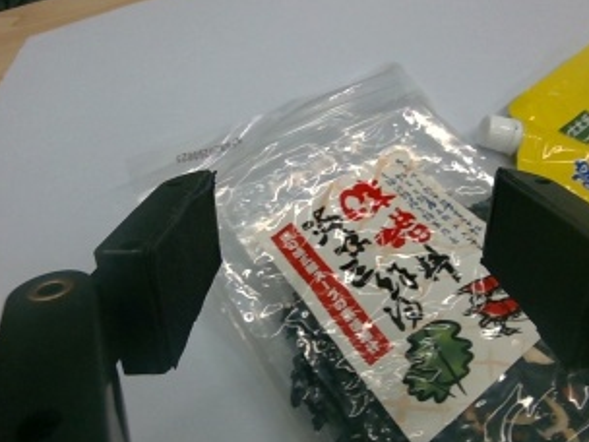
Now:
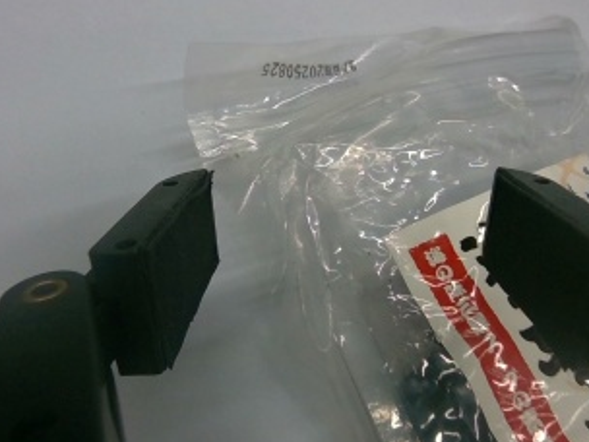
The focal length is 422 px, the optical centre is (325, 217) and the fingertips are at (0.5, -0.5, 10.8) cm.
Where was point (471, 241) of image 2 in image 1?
[309, 223]
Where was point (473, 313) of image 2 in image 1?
[309, 262]
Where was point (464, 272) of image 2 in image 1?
[303, 241]
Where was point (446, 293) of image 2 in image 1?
[294, 256]
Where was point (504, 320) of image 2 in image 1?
[329, 263]
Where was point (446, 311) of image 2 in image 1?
[294, 266]
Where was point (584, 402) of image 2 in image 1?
[383, 298]
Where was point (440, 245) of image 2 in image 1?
[288, 229]
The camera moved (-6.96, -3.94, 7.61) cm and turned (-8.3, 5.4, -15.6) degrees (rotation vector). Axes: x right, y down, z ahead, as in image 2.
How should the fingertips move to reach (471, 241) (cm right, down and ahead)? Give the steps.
In image 1: (309, 223)
Lens distortion: small
Corrected for the turn = (309, 223) rotated by (8.3, -5.4, 15.6) degrees = (276, 152)
Shift in x = 276 - 471 = -195 px
Pixels from centre = 276 - 325 = -49 px
Depth = (focal length · move right - pixels from centre · move ahead) / shift = (422 · (-6.96) - (-49) · 7.61) / (-195) = (-2937.12 - (-372.89)) / (-195) = -2564.23 / (-195) = 13.1 cm
Right of the camera = (x - centre x) · depth / focal length = (471 - 325) · 13.1 / 422 = 4.5 cm
Down from the camera = (y - centre y) · depth / focal length = (241 - 217) · 13.1 / 422 = 0.7 cm
From the fingertips = (right, down, depth) - fingertips = (4.5, 0.7, 13.1) - (0.5, -0.5, 10.8) = (4.0, 1.2, 2.3) cm
Would closing now pinch that exact spot? no
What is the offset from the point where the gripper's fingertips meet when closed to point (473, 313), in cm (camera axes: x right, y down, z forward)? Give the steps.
In image 1: (309, 262)
Lens distortion: small
Corrected for the turn = (309, 262) rotated by (8.3, -5.4, 15.6) degrees = (266, 190)
Shift in x = 266 - 473 = -207 px
Pixels from centre = 266 - 325 = -59 px
Depth = (focal length · move right - pixels from centre · move ahead) / shift = (422 · (-6.96) - (-59) · 7.61) / (-207) = (-2937.12 - (-448.99)) / (-207) = -2488.13 / (-207) = 12.0 cm
Right of the camera = (x - centre x) · depth / focal length = (473 - 325) · 12.0 / 422 = 4.2 cm
Down from the camera = (y - centre y) · depth / focal length = (313 - 217) · 12.0 / 422 = 2.7 cm
From the fingertips = (right, down, depth) - fingertips = (4.2, 2.7, 12.0) - (0.5, -0.5, 10.8) = (3.7, 3.2, 1.2) cm
Would closing now pinch that exact spot? no
